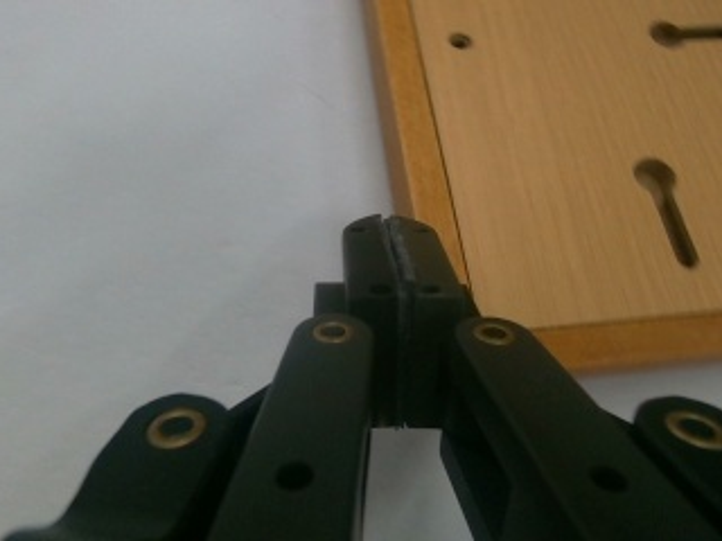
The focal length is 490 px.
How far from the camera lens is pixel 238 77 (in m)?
0.147

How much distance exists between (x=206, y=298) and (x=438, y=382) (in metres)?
0.064

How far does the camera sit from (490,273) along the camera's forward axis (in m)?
0.113

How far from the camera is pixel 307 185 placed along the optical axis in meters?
0.136

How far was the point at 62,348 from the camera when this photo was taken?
111 mm

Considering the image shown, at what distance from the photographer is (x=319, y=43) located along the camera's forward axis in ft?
0.511

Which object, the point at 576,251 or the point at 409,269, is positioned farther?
the point at 576,251

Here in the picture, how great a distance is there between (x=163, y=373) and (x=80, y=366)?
1.9 centimetres

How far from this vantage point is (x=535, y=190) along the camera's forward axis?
0.127m

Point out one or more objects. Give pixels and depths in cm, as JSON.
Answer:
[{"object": "board", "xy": [594, 170], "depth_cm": 13.2}]

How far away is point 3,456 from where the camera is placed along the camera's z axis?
0.332 feet

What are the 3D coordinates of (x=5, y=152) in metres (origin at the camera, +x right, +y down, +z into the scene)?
(-0.096, -0.032, 0.129)

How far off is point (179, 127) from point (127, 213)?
3.0 centimetres

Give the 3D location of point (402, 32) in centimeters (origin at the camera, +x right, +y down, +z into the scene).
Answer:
(1.3, -7.4, 15.1)

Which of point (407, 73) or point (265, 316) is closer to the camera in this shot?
point (265, 316)

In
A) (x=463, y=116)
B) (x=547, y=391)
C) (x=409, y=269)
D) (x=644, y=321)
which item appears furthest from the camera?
(x=463, y=116)

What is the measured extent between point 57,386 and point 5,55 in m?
0.103

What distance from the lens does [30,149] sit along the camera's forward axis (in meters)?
0.130
